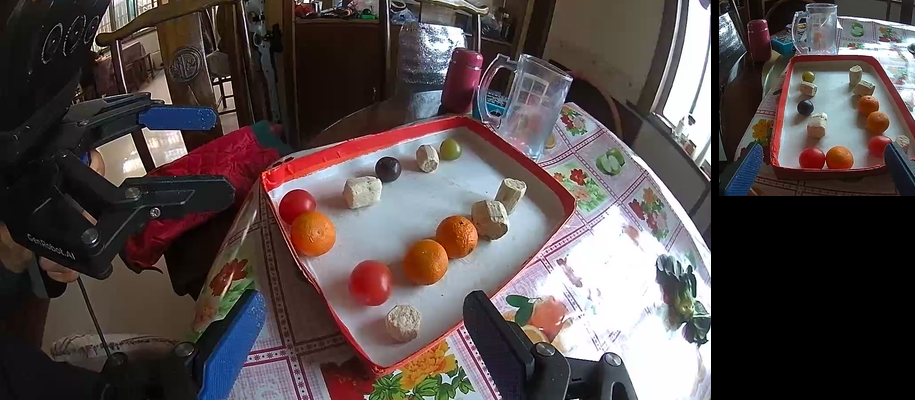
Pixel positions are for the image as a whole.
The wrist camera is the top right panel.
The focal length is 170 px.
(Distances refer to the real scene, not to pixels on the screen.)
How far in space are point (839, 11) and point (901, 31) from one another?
124.3 cm

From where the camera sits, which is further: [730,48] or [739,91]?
[730,48]

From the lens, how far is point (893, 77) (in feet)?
1.29

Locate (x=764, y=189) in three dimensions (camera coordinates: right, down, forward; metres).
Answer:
(-0.070, 0.120, 0.200)

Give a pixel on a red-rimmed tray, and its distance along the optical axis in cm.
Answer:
(848, 172), 17.9 cm

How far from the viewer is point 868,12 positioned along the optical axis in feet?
5.05

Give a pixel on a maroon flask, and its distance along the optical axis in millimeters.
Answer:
(759,39), 500 millimeters

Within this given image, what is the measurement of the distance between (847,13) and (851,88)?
5.086 ft

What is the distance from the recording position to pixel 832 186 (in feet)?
0.63

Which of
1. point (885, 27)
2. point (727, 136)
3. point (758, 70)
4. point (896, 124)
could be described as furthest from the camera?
point (885, 27)

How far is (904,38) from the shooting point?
1.828ft

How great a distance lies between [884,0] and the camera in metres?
1.42

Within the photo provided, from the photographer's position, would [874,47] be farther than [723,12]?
No

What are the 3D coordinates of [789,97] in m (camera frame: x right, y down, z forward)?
(-0.053, 0.000, 0.326)

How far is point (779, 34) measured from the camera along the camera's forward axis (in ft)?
2.40

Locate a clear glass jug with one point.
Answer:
(817, 32)

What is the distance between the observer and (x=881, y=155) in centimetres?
20.7

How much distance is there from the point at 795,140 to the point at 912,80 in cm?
31.4

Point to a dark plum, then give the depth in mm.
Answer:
(805,107), 284 mm

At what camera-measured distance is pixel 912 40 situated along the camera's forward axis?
0.55 m

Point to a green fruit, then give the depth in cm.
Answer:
[808, 76], 36.0 cm

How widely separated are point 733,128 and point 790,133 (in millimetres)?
135
